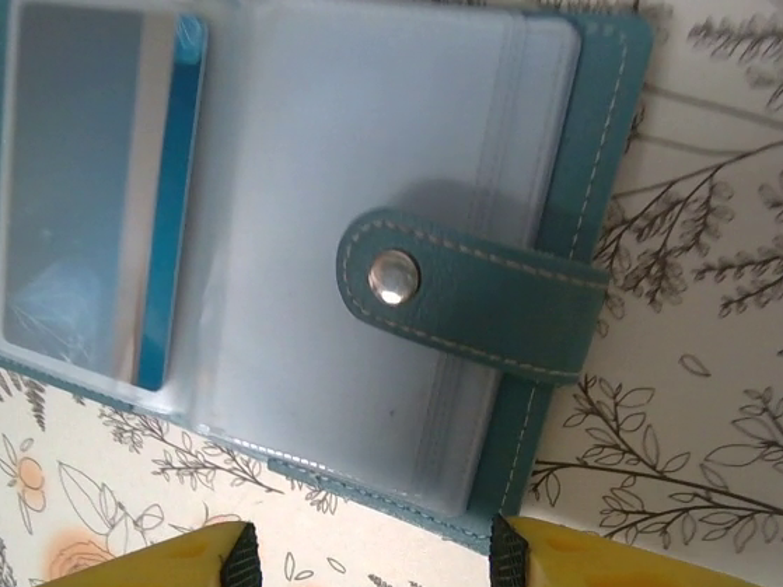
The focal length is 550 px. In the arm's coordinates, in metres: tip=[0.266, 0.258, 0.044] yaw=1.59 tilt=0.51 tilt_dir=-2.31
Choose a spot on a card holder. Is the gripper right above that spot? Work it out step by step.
Card holder: at (238, 325)
Spot straight below the gripper: (416, 492)
Gap right in the picture ≈ -0.041 m
Gap up in the picture ≈ 0.036 m
Picture right, in the arm's axes = (cos(yaw), sin(yaw)) = (cos(1.59), sin(1.59)) = (-0.019, 1.000)
Picture up, in the arm's axes = (-sin(yaw), cos(yaw)) = (-1.000, -0.019)
Move = gap right * picture right + gap up * picture up = -0.041 * (-0.019, 1.000) + 0.036 * (-1.000, -0.019) = (-0.035, -0.042) m
Target = tip + move = (0.266, 0.258) + (-0.035, -0.042) = (0.231, 0.216) m
Distance to move = sqrt((-0.035)^2 + (-0.042)^2) = 0.055 m
Lined up (within 0.02 m)? 0.055 >= 0.02, so no
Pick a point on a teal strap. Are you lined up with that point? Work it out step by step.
Teal strap: at (509, 308)
Spot straight below the gripper: (416, 492)
Gap right in the picture ≈ 0.020 m
Gap up in the picture ≈ 0.040 m
Picture right, in the arm's axes = (cos(yaw), sin(yaw)) = (cos(1.59), sin(1.59)) = (-0.019, 1.000)
Picture up, in the arm's axes = (-sin(yaw), cos(yaw)) = (-1.000, -0.019)
Move = gap right * picture right + gap up * picture up = 0.020 * (-0.019, 1.000) + 0.040 * (-1.000, -0.019) = (-0.040, 0.019) m
Target = tip + move = (0.266, 0.258) + (-0.040, 0.019) = (0.226, 0.277) m
Distance to move = sqrt((-0.040)^2 + 0.019^2) = 0.044 m
Lined up (within 0.02 m)? 0.044 >= 0.02, so no
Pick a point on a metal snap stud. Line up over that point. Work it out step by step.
Metal snap stud: at (394, 276)
Spot straight below the gripper: (416, 492)
Gap right in the picture ≈ -0.001 m
Gap up in the picture ≈ 0.046 m
Picture right, in the arm's axes = (cos(yaw), sin(yaw)) = (cos(1.59), sin(1.59)) = (-0.019, 1.000)
Picture up, in the arm's axes = (-sin(yaw), cos(yaw)) = (-1.000, -0.019)
Move = gap right * picture right + gap up * picture up = -0.001 * (-0.019, 1.000) + 0.046 * (-1.000, -0.019) = (-0.046, -0.002) m
Target = tip + move = (0.266, 0.258) + (-0.046, -0.002) = (0.220, 0.256) m
Distance to move = sqrt((-0.046)^2 + (-0.002)^2) = 0.046 m
Already lined up (within 0.02 m)? 0.046 >= 0.02, so no
